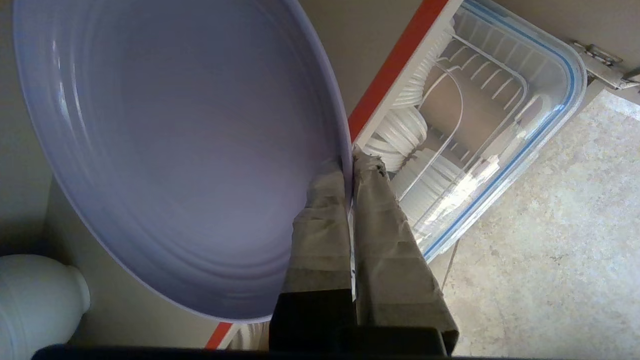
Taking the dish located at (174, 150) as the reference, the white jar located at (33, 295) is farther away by 11.4 cm.
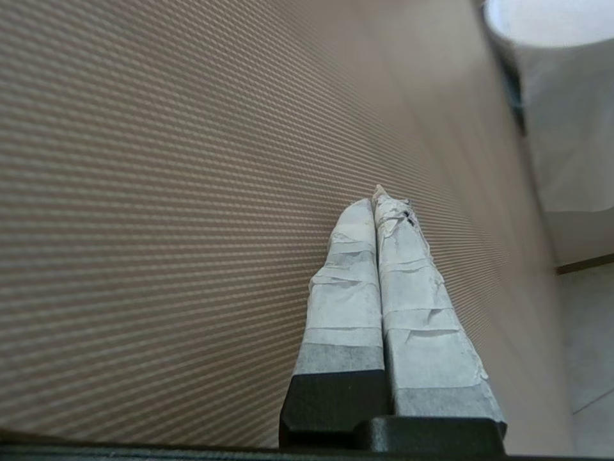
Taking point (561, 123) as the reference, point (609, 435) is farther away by 11.8 cm.
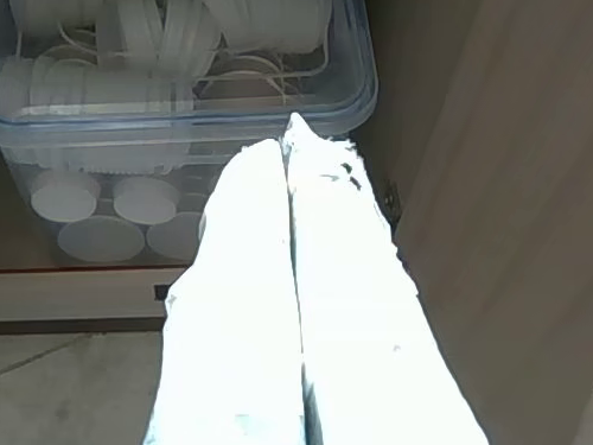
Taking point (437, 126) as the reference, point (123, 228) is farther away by 16.9 cm.
